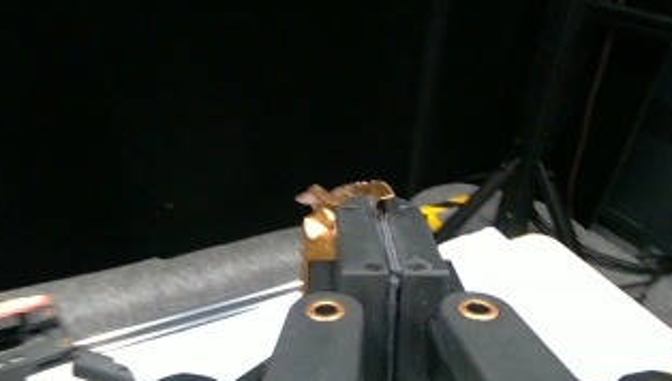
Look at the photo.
### the surface at [439, 133] or the surface at [84, 52] nearer to camera
Should be the surface at [84, 52].

### From the viewpoint of this shot, is the surface at [206, 41] under 0.4 metres away? Write 1 for yes and 0 for no.
0

### Check if the surface at [129, 129] is closer to camera than the surface at [324, 150]. Write 1 for yes and 0 for no.
1

### is the surface at [394, 108] further away than 0.5 metres from cam
Write 1 for yes and 0 for no.
1

